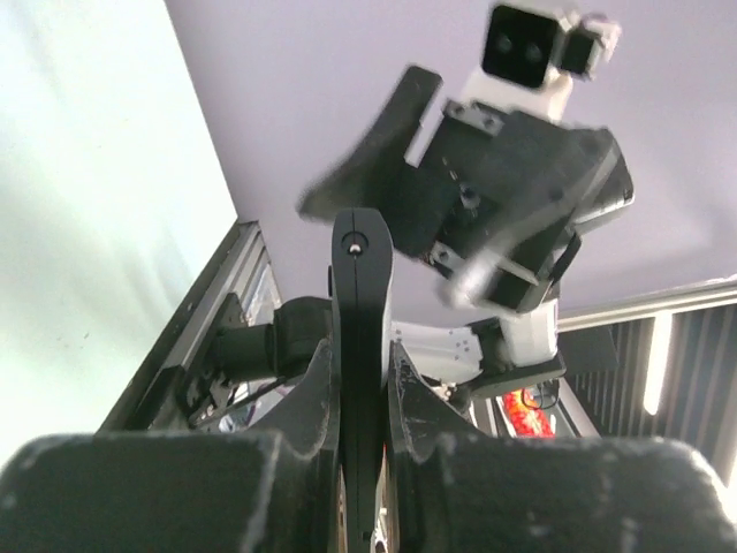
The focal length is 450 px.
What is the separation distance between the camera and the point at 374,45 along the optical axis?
62.5 centimetres

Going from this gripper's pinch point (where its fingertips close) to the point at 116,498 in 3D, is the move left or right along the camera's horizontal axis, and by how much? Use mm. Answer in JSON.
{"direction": "left", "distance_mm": 16}

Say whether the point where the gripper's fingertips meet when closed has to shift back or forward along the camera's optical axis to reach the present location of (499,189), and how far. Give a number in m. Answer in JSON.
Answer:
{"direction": "forward", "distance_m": 0.071}

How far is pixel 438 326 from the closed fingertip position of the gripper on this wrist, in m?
0.74

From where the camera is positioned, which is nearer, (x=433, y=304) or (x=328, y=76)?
(x=328, y=76)

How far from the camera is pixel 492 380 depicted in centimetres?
50.4

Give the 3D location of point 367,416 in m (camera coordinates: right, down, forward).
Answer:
(-0.001, 0.031, 0.104)

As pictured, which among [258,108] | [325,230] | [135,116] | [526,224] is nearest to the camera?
[526,224]

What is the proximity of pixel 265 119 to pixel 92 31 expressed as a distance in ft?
0.98

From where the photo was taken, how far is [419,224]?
245 millimetres

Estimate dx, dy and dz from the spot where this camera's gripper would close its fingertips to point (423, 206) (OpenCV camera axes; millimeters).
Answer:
(30, -58, 97)

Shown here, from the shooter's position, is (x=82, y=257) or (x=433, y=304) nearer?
(x=82, y=257)

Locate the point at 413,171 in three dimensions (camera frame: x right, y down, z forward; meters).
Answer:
(0.023, -0.062, 0.254)

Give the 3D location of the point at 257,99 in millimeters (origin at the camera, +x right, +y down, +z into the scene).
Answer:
(-168, -264, 655)

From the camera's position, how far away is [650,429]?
3511mm

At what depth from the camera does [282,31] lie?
61.3cm

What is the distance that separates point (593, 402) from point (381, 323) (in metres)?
5.10

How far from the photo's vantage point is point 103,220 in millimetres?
354

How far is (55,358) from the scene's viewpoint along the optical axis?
28.2 cm

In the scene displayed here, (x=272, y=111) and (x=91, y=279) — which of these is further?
(x=272, y=111)

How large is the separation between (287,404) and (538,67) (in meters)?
0.23

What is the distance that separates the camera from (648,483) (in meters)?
0.03

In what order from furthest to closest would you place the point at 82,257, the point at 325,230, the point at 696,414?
the point at 696,414 > the point at 325,230 > the point at 82,257

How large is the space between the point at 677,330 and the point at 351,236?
352.5 cm

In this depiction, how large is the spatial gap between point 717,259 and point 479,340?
62.3 cm

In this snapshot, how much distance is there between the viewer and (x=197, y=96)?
0.65 meters

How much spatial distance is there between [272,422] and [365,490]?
0.140 ft
